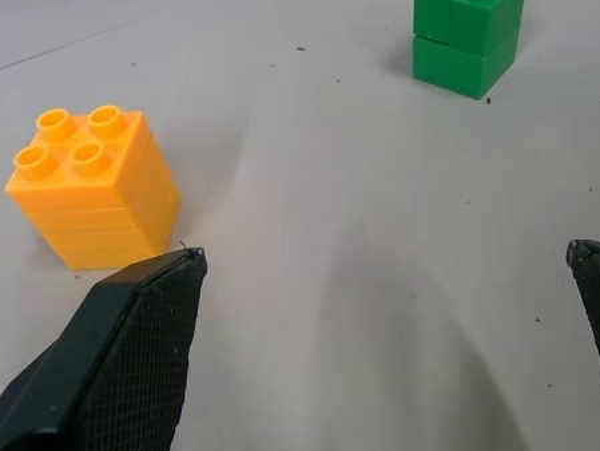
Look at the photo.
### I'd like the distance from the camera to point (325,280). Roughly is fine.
6in

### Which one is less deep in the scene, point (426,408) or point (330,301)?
point (426,408)

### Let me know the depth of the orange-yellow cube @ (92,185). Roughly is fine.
6in

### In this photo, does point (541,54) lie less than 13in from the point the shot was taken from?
yes

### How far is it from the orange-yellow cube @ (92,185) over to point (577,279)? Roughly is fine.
5in

